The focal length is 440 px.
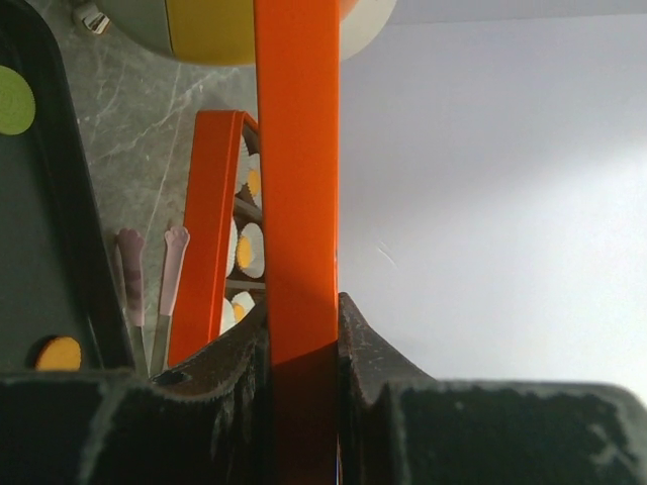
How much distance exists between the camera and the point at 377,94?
88.7cm

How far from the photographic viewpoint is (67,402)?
0.033 meters

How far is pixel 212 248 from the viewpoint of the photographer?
0.506 metres

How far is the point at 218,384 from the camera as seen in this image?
0.237ft

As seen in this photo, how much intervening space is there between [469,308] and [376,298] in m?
0.184

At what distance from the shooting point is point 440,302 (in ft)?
2.836

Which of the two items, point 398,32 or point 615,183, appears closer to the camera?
point 615,183

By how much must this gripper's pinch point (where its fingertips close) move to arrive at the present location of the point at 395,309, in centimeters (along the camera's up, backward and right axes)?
(-11.8, -73.6, 15.1)

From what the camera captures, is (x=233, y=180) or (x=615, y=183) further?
(x=615, y=183)

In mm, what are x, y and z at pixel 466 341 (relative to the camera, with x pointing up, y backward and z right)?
(-194, -854, 282)

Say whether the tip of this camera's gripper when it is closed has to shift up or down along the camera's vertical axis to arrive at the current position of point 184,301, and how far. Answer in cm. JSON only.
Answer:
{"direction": "down", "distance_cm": 5.0}

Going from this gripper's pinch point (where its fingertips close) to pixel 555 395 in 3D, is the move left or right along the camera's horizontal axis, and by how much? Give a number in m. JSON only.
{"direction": "right", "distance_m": 0.022}

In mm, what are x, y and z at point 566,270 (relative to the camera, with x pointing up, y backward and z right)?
(-52, -809, 458)

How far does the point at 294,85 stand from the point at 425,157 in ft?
2.702

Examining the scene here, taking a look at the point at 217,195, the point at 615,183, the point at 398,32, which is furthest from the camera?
the point at 398,32

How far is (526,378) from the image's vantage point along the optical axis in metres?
0.830

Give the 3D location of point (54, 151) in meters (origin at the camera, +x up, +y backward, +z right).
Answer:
(0.069, -0.329, -0.203)

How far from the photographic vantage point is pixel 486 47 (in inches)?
32.97

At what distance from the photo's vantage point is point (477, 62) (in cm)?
84.2

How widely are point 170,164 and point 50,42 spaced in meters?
0.195

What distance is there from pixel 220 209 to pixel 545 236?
0.622m

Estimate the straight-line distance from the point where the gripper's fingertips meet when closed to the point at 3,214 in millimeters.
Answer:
267

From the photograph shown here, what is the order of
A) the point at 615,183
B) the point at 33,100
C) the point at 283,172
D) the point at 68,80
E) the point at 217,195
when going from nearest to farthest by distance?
1. the point at 283,172
2. the point at 33,100
3. the point at 68,80
4. the point at 217,195
5. the point at 615,183

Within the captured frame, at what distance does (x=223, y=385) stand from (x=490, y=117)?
88.0 centimetres

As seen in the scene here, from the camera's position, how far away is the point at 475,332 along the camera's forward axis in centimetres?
85.0

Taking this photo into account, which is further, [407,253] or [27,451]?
[407,253]

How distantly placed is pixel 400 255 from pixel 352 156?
22.6 centimetres
